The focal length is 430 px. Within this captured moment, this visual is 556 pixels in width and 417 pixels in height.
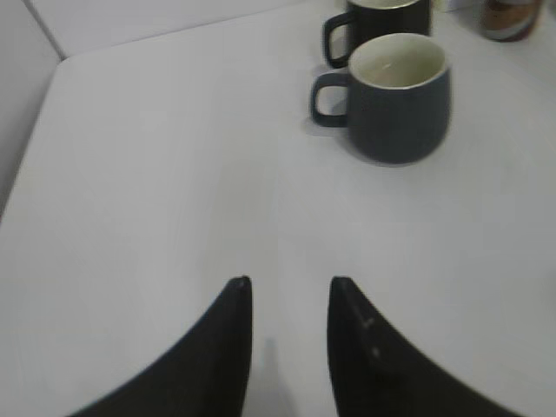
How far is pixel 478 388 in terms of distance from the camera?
250mm

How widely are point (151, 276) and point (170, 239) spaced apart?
0.036m

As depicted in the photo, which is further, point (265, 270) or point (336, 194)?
point (336, 194)

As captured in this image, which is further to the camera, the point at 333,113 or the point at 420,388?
the point at 333,113

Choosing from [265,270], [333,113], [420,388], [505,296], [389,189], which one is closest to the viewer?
[420,388]

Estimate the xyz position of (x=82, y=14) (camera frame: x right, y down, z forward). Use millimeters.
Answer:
(-260, -238, 572)

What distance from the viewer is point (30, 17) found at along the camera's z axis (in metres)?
0.553

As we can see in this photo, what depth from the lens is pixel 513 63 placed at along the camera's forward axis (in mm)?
445

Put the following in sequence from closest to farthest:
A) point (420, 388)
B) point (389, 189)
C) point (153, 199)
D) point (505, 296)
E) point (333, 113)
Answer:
point (420, 388) < point (505, 296) < point (389, 189) < point (153, 199) < point (333, 113)

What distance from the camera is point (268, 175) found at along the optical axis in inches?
15.48

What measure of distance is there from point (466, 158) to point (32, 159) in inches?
17.22

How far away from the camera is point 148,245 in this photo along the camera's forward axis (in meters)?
0.360

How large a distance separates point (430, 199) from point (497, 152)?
78mm

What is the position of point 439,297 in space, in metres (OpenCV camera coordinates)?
(0.108, 0.070, 0.290)

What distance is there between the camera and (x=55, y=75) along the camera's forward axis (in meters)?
0.583

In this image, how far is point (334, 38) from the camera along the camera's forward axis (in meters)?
0.530

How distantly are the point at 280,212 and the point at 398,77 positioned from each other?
159 mm

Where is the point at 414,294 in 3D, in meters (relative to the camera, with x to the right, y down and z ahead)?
(0.094, 0.069, 0.294)

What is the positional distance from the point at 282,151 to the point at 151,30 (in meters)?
0.326

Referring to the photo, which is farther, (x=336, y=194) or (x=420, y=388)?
(x=336, y=194)

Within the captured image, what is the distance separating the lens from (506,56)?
1.493ft

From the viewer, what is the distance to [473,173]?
35.5 centimetres

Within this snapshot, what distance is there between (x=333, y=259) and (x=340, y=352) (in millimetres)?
226
